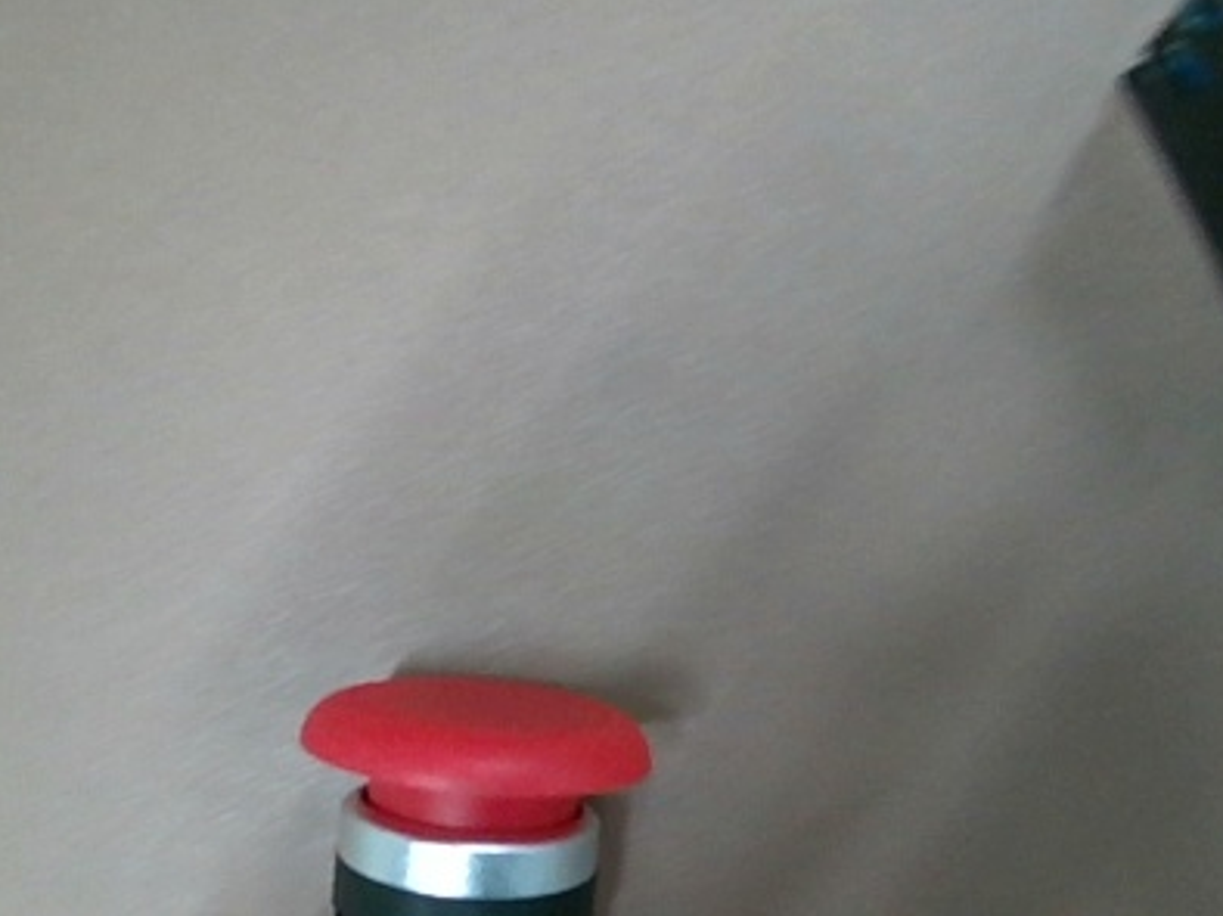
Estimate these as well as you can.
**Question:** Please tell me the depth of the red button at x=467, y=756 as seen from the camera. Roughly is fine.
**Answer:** The depth of the red button at x=467, y=756 is 5 in.

